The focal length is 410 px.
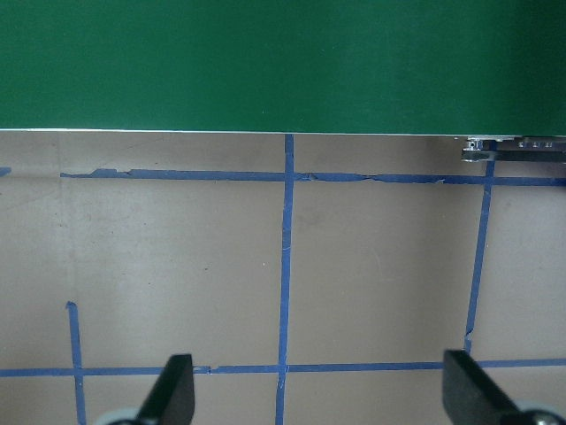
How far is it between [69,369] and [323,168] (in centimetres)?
38.8

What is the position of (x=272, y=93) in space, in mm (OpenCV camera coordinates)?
(-11, -110, 379)

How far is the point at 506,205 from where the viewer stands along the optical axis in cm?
49.6

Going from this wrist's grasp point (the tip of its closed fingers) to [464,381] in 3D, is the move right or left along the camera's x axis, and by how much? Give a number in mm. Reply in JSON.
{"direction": "right", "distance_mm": 44}

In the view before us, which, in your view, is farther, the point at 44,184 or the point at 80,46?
the point at 44,184

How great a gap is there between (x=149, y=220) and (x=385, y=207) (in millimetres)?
272

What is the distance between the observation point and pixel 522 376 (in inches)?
21.54

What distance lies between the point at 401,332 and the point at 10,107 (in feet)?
1.600

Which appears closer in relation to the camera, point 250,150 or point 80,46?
point 80,46

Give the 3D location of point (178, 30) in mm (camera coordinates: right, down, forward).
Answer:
(-94, -161, 364)

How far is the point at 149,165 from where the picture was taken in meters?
0.454

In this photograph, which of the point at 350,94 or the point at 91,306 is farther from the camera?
the point at 91,306

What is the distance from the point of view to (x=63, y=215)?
45.8 centimetres

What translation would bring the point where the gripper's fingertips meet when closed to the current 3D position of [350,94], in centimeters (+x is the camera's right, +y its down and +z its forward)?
(5.0, -16.8, 22.5)

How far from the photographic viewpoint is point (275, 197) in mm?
472

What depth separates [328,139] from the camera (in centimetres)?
46.4

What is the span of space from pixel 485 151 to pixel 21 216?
50.7 cm

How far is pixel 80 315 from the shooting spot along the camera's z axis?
0.483 metres

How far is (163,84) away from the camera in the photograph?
37.0 cm

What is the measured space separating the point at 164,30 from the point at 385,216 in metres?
0.305

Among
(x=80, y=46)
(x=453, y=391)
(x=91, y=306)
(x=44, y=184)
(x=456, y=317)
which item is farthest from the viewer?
(x=456, y=317)

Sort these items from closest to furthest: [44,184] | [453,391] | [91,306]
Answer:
[453,391] < [44,184] < [91,306]

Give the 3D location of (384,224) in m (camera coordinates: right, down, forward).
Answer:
(0.118, 0.014, 0.489)

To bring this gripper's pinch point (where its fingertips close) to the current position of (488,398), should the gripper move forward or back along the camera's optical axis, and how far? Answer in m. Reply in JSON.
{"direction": "back", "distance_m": 0.048}

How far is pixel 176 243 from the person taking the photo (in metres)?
0.475

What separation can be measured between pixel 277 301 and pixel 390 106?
259 millimetres

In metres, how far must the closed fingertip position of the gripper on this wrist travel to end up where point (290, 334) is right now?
0.361
